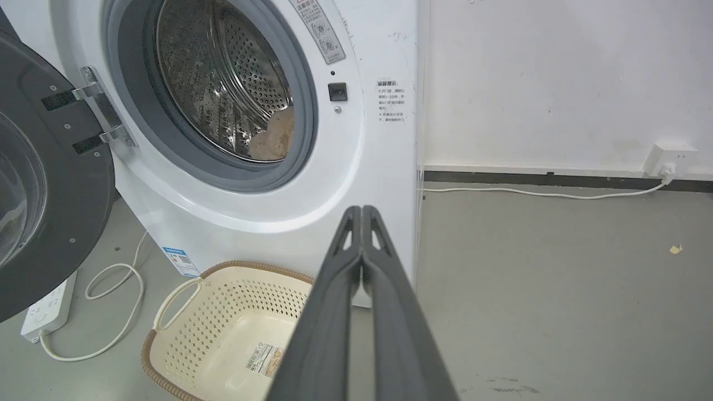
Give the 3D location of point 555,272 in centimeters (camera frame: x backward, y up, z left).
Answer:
(-62.9, -17.8, -47.6)

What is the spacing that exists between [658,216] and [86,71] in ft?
4.342

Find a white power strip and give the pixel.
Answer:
(48,309)

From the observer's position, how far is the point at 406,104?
1.000 feet

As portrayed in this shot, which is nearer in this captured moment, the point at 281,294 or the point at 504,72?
the point at 281,294

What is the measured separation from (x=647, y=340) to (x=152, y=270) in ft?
3.939

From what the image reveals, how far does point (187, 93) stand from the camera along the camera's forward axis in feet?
1.700

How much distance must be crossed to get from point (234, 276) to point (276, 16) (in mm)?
496

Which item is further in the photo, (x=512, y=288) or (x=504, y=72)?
(x=504, y=72)

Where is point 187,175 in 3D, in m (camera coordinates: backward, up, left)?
(-0.505, 0.042, 0.309)

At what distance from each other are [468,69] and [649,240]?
0.642m

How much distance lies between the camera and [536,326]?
1.775 feet

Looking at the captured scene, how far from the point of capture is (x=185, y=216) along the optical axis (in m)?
0.548

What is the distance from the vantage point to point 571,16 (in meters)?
0.611

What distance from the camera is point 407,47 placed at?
27.1cm

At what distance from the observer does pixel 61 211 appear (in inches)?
16.54

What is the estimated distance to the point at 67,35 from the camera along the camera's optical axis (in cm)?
37.9

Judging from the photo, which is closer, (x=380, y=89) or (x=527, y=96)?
(x=380, y=89)

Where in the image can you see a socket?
[669,159]
